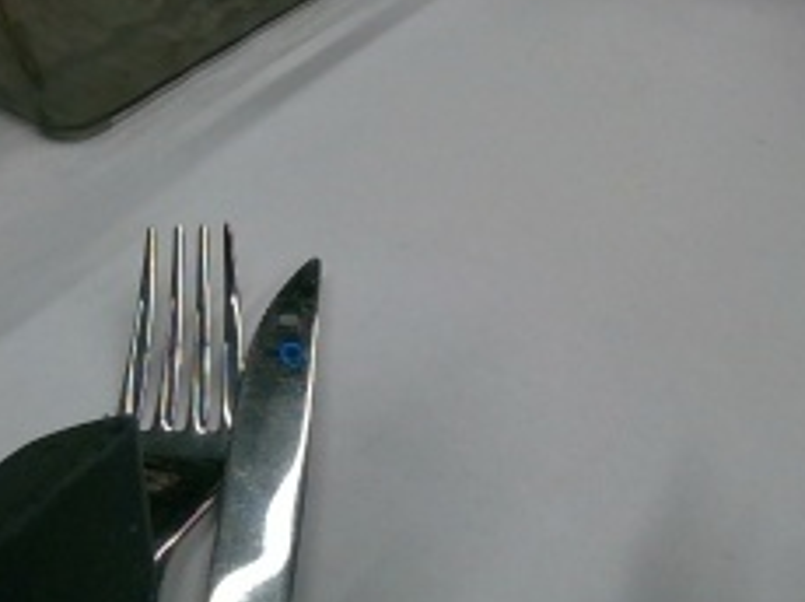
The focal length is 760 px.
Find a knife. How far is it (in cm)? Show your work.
Pixel: (267, 481)
Edges: (216, 532), (296, 540)
Apparent size = √((296 - 216)² + (540 - 532)²) = 80 px
Physical size ≈ 1.4 cm
Depth = focal length × physical size / apparent size = 760 × 1.4 / 80 = 13.3 cm
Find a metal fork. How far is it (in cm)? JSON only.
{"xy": [183, 323], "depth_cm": 16.4}
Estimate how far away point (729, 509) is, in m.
0.151
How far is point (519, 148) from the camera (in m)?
0.217
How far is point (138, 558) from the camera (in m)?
0.080
